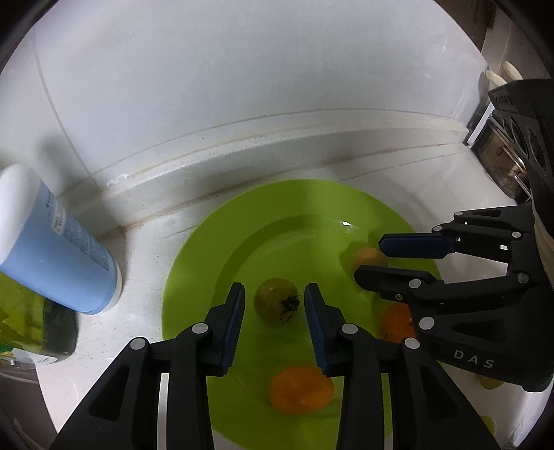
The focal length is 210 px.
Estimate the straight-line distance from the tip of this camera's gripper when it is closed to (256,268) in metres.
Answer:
0.031

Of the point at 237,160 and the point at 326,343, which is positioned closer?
the point at 326,343

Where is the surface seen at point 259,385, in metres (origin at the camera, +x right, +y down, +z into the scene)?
(-0.010, 0.097, 0.113)

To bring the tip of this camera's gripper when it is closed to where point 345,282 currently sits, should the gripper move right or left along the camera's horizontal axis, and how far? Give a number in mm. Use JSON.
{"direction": "right", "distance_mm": 55}

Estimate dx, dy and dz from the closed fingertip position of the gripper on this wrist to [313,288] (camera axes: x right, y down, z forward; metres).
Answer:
(0.021, -0.006, -0.019)

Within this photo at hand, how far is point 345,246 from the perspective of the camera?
0.171 metres

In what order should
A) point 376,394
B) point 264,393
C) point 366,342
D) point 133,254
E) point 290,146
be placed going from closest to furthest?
point 376,394
point 366,342
point 264,393
point 133,254
point 290,146

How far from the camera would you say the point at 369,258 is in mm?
145

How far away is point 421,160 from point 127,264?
40.9 cm

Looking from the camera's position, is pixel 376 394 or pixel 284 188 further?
pixel 284 188

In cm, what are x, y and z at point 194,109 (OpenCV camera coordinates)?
(-6.0, -9.5, 13.2)

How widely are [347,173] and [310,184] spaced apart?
0.072m

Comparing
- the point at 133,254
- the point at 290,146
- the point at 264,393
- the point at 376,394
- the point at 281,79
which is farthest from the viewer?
the point at 290,146

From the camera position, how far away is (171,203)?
0.591 feet

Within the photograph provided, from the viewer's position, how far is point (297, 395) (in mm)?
90

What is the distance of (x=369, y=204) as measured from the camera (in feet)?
0.586

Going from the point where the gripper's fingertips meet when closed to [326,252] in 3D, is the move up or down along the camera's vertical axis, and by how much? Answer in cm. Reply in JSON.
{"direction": "up", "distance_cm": 2.1}

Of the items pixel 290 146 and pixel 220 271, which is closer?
pixel 220 271

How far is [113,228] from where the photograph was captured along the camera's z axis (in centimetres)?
16.3

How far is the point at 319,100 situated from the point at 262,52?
0.078 metres

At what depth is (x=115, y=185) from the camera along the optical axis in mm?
140

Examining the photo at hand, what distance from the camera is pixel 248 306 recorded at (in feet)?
0.465

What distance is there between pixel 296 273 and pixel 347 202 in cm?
7.9

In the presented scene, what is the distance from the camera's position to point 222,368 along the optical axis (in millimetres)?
64

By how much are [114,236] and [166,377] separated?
139 millimetres

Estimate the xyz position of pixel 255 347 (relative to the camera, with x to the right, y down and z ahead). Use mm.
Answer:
(-13, 75, 128)

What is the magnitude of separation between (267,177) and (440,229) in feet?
0.541
